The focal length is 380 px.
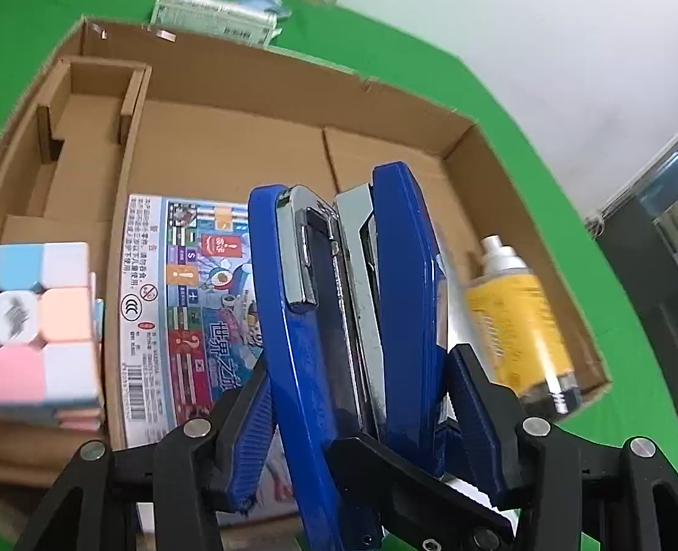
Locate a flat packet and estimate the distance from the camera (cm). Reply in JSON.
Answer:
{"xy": [214, 15], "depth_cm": 40.9}

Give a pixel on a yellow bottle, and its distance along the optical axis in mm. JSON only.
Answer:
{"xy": [522, 320], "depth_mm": 243}

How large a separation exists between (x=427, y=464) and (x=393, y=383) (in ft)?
0.099

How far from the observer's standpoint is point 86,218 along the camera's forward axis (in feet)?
0.615

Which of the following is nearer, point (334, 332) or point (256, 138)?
point (334, 332)

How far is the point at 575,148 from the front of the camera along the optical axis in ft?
4.843

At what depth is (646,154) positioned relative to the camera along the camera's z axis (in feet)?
5.433

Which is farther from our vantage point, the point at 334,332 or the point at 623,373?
the point at 623,373

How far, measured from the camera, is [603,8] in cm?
80.3

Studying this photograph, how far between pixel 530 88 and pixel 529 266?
3.639 feet

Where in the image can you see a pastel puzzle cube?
(20, 326)

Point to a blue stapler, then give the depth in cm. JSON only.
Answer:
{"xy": [350, 320], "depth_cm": 12.5}

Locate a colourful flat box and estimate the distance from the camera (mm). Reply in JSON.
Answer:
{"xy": [183, 308], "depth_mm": 196}

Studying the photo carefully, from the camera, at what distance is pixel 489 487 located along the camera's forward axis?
0.229ft

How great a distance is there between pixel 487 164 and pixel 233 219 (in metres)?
0.307

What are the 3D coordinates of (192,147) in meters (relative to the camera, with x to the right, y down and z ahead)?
(-0.128, -0.107, 0.297)

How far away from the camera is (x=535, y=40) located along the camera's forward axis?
91.9 cm

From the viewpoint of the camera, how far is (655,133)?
1.488m

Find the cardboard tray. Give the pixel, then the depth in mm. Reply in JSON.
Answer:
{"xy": [270, 71], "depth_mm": 306}

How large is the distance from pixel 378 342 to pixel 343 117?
0.313 m

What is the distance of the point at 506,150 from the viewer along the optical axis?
0.662 metres

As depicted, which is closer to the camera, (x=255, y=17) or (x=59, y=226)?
(x=59, y=226)

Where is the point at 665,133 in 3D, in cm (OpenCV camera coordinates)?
(192.3, -82.0, 150.5)
